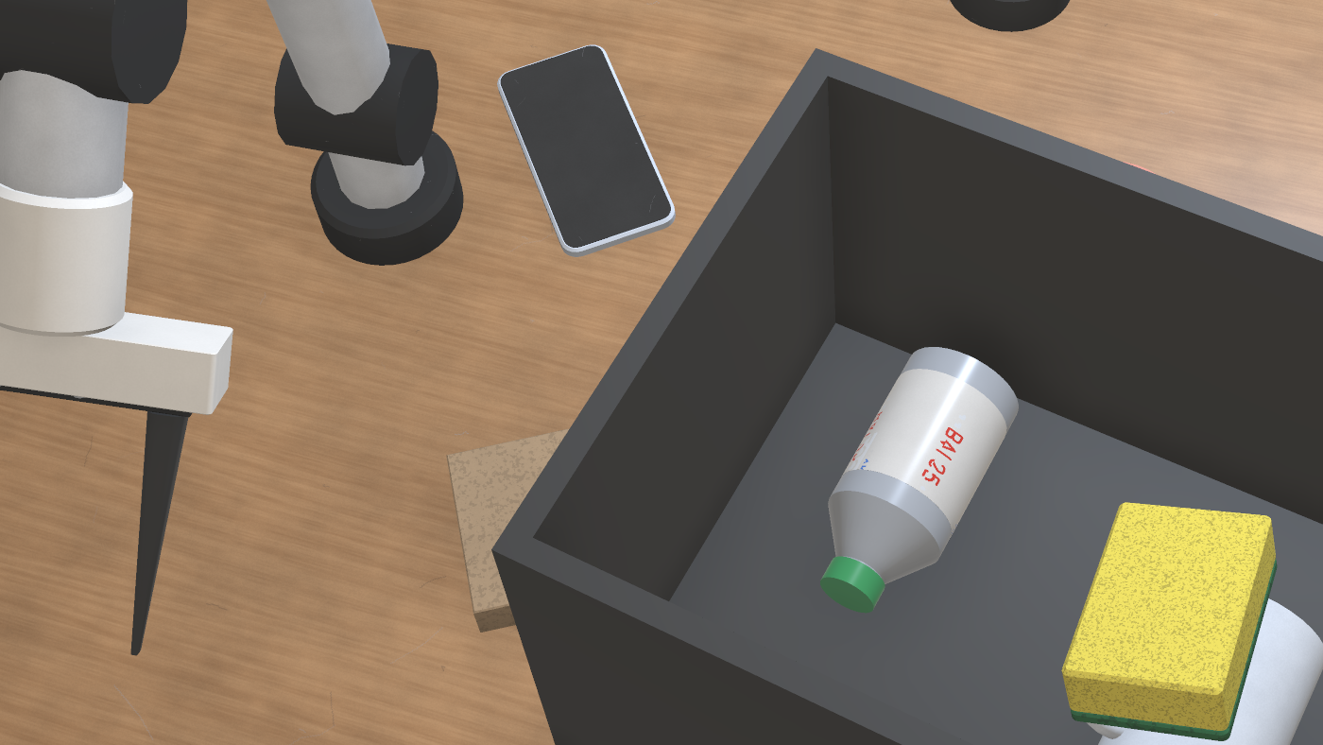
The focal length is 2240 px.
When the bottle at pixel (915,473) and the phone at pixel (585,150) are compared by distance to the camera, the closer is the bottle.
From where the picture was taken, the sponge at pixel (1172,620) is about 993 millimeters away.
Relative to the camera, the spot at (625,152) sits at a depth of 1314 millimeters.
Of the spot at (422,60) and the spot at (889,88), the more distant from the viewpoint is the spot at (422,60).
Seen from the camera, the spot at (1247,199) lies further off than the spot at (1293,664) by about 224 millimeters.
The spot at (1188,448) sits 1165 millimeters from the camera.
